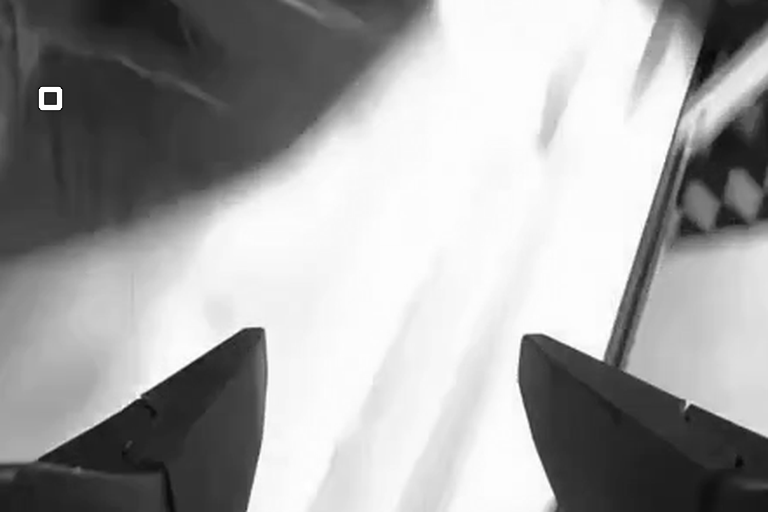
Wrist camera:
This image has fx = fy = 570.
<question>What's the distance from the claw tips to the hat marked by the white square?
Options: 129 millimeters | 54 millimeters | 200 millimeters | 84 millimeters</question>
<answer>200 millimeters</answer>
